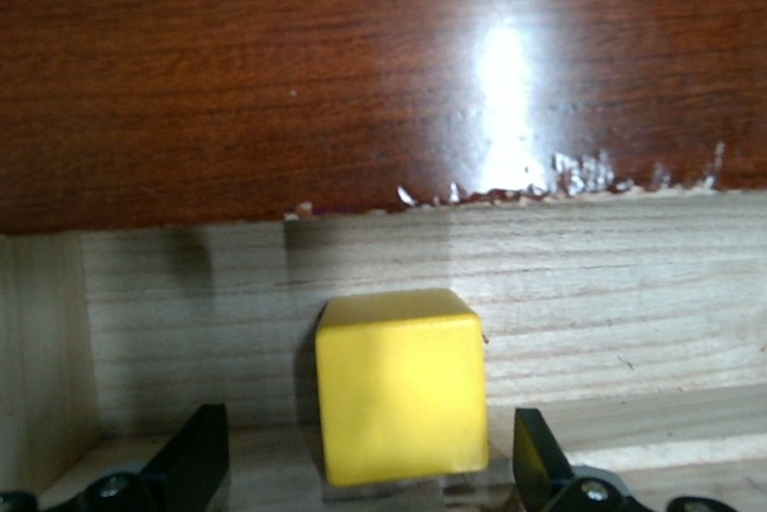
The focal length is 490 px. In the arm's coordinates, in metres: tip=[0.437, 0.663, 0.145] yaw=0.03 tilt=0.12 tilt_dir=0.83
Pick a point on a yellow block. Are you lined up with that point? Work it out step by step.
Yellow block: pixel (401, 382)
Where the gripper would land: (375, 420)
Gap right in the image ≈ 0.008 m
Gap up in the image ≈ 0.017 m
Image right, in the arm's axes = (cos(yaw), sin(yaw)) = (cos(0.03), sin(0.03)) = (1.000, 0.030)
Image up, in the arm's axes = (-sin(yaw), cos(yaw)) = (-0.030, 1.000)
Move = gap right · image right + gap up · image up = 0.008 · (1.000, 0.030) + 0.017 · (-0.030, 1.000) = (0.007, 0.017) m
Goal = tip + move = (0.437, 0.663) + (0.007, 0.017) = (0.444, 0.680) m
Distance to move = √(0.007² + 0.017²) = 0.018 m
Lined up (within 0.02 m)? 0.018 < 0.02, so yes
